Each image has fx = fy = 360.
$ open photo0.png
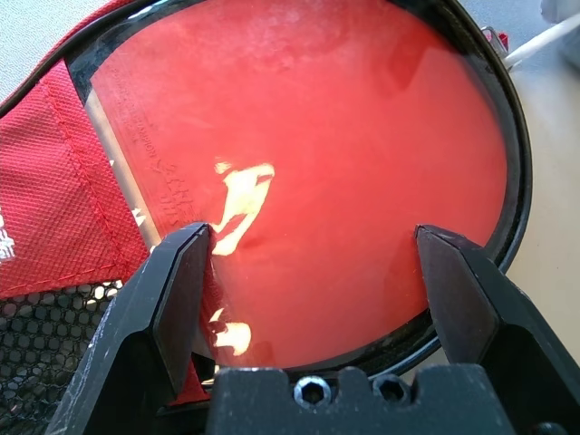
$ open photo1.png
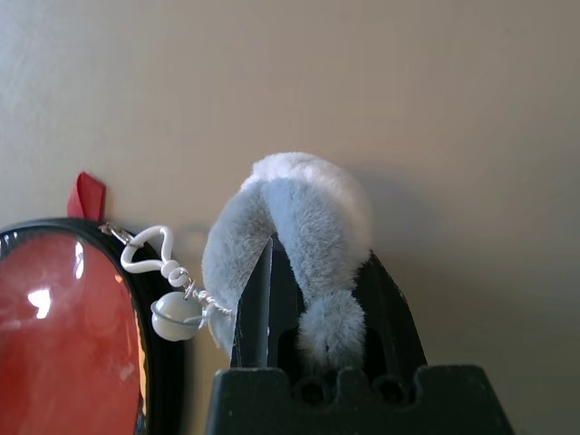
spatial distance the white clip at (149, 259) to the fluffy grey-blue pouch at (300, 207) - 10.0 cm
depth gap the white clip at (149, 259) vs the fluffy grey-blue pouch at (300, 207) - 6.8 cm
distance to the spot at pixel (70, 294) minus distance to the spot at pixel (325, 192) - 8.2 cm
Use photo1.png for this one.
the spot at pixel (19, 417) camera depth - 18.3 cm
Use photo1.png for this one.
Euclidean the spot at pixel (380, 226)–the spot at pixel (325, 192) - 3.9 cm
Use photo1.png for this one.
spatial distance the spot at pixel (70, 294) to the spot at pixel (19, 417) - 6.7 cm
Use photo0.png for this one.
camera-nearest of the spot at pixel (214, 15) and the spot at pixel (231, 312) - the spot at pixel (231, 312)
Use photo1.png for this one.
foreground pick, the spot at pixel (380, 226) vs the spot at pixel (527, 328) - the spot at pixel (527, 328)
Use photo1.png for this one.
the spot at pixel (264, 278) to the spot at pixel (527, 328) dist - 8.4 cm
